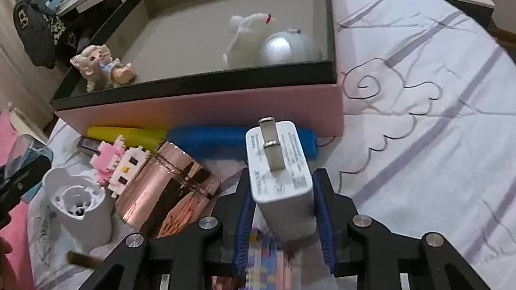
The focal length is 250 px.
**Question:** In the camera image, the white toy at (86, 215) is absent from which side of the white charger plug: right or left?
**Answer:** right

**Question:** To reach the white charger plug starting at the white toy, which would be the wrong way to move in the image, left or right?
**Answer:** left

